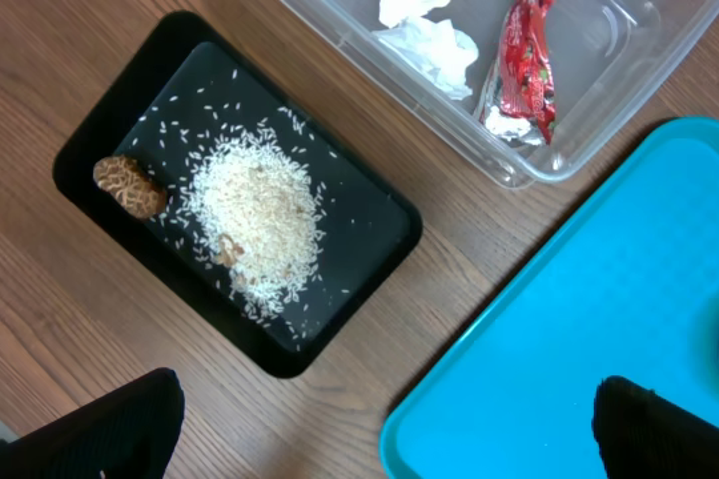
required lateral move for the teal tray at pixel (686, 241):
right
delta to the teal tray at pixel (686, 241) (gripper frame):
10.1 inches right, then 3.6 inches down, then 10.4 inches forward
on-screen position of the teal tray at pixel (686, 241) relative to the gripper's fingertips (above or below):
above
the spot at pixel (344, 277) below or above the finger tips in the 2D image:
above
